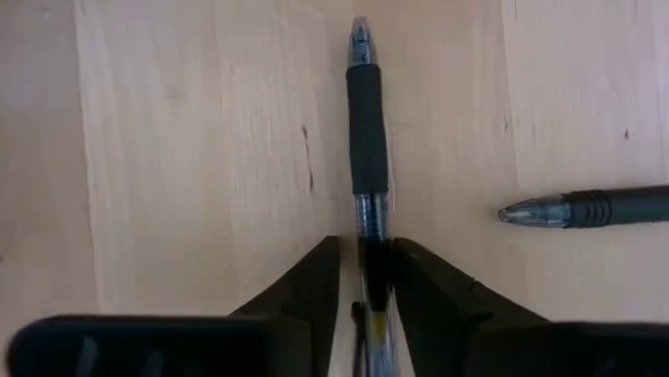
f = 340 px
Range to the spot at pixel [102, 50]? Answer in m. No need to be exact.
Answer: 0.09 meters
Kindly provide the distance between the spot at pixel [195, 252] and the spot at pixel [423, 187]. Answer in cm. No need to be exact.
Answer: 7 centimeters
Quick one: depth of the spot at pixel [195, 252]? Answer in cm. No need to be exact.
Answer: 10 centimeters
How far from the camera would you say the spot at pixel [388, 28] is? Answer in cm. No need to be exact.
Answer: 9 centimeters
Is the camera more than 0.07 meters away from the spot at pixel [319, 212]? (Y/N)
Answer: Y
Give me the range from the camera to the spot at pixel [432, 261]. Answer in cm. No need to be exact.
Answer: 8 centimeters
